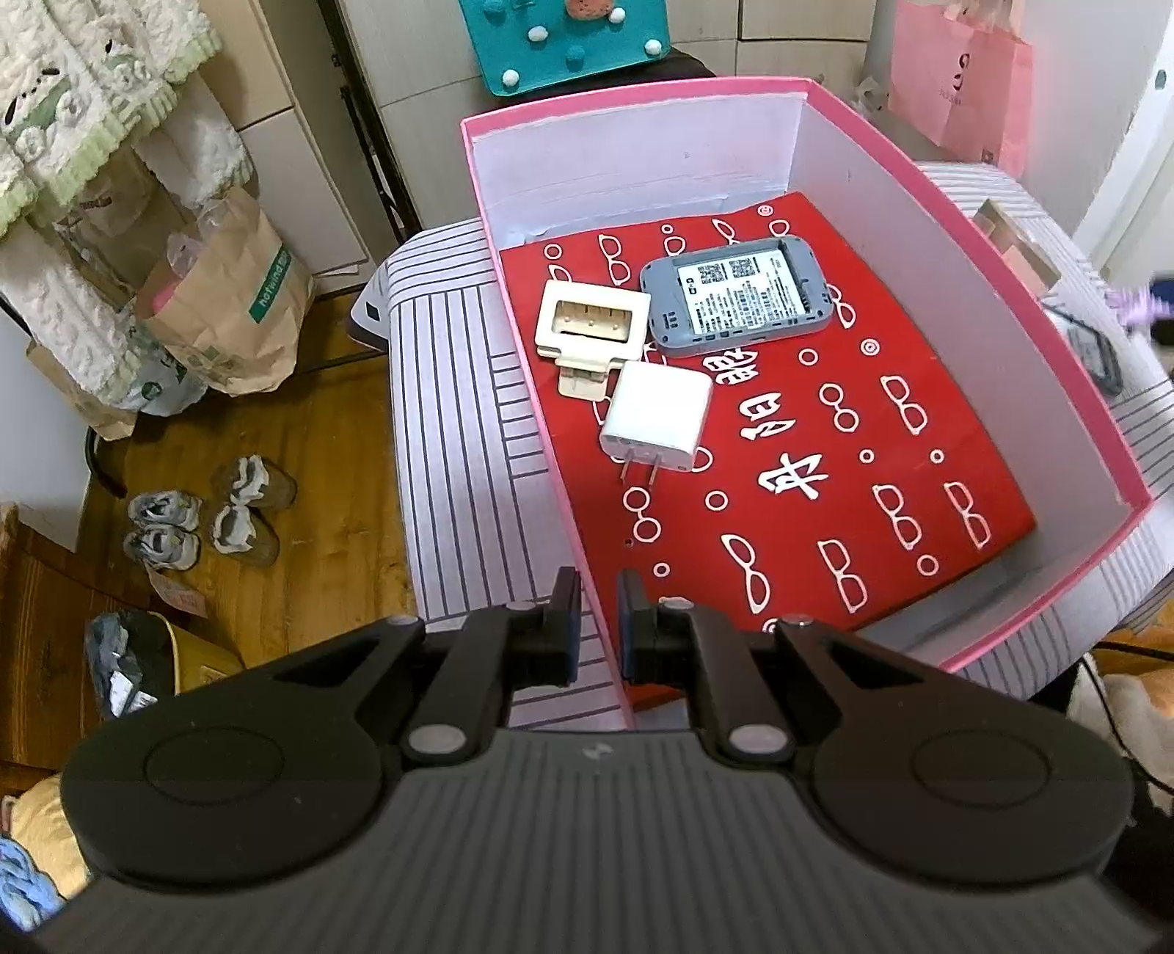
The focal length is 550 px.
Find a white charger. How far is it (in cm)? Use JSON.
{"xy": [658, 412], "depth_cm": 23.8}
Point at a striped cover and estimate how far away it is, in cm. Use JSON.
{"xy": [486, 538], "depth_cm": 24.9}
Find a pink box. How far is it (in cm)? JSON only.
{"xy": [658, 150], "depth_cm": 27.7}
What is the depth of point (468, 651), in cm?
8.1
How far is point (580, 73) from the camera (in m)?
0.701
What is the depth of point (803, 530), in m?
0.221
